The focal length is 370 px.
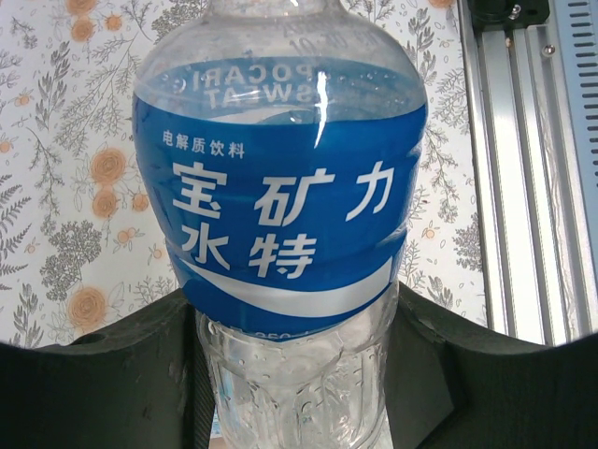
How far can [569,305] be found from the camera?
316 mm

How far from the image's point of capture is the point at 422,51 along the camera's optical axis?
37.2cm

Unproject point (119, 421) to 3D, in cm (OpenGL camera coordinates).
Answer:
(-3.1, -3.4, -6.4)

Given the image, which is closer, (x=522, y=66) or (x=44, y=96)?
(x=522, y=66)

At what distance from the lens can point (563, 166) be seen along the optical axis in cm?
33.7

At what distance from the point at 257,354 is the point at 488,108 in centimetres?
36.8

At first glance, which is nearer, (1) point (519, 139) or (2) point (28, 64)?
(1) point (519, 139)

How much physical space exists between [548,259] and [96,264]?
431mm

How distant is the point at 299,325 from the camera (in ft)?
0.23

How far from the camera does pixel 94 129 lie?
39.8 centimetres

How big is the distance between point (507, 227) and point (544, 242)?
3.3cm

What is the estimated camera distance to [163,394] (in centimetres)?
7.8

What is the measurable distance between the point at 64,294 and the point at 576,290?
0.48m

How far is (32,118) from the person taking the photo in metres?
0.41

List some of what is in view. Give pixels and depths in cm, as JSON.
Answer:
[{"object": "blue-and-white label", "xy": [280, 186], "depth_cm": 5.8}]

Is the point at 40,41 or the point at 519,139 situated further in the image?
the point at 40,41

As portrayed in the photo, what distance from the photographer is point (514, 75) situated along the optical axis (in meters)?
0.36

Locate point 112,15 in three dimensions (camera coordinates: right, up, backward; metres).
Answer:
(-0.214, 0.245, -0.424)
